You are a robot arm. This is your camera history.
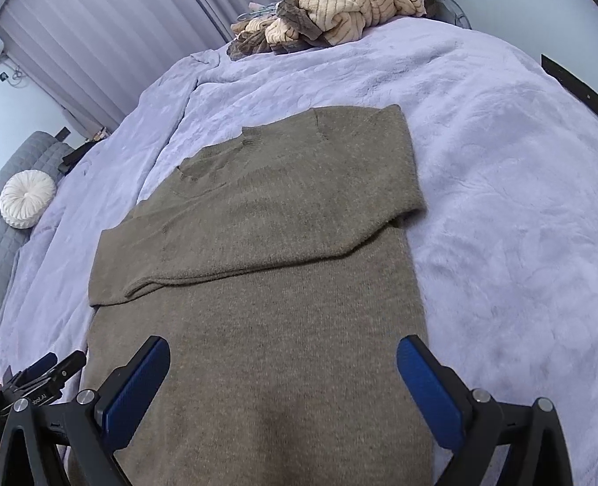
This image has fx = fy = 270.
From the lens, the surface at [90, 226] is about 48 cm away.
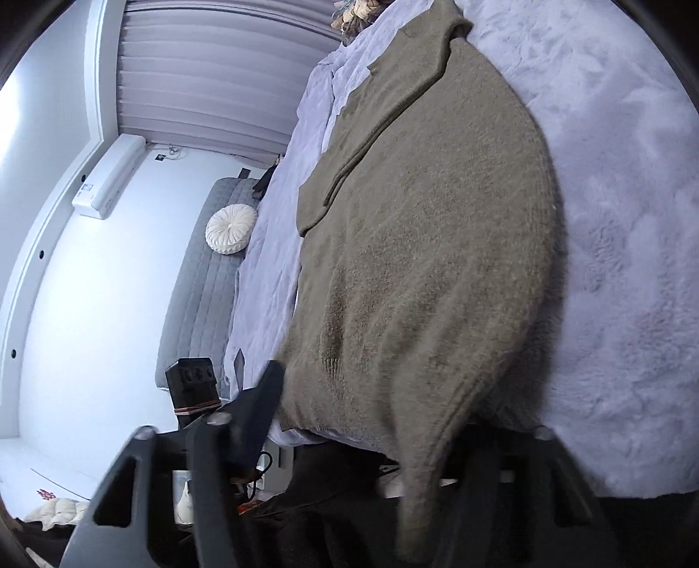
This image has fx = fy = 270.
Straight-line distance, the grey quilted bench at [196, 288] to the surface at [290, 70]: 166 cm.
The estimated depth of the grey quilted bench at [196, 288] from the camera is 151 cm.
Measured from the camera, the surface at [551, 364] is 7 cm away.
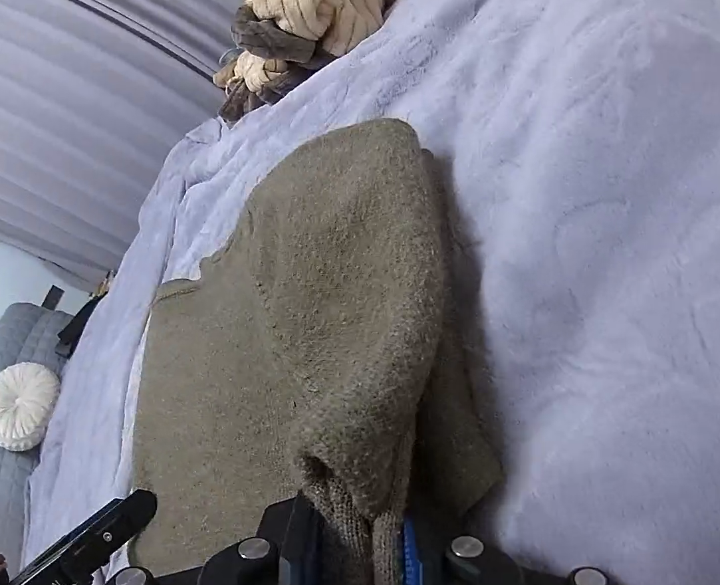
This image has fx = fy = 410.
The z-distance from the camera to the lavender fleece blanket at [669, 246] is 8 cm.
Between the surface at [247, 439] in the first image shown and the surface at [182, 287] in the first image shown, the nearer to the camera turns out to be the surface at [247, 439] in the first image shown.
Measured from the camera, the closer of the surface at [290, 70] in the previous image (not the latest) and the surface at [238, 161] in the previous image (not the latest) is the surface at [290, 70] in the previous image (not the latest).
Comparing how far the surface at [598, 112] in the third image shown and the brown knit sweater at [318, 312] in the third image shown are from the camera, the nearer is the surface at [598, 112] in the third image shown.
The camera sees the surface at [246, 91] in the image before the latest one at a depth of 152 cm.
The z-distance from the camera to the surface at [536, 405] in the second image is 8 cm.
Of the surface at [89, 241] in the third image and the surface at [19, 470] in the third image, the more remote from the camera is the surface at [89, 241] in the third image.
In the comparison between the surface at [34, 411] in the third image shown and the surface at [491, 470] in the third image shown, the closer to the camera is the surface at [491, 470] in the third image shown.
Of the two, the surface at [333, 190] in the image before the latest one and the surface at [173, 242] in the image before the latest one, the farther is the surface at [173, 242] in the image before the latest one.
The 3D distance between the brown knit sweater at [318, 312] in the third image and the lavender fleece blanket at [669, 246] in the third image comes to 11 cm.
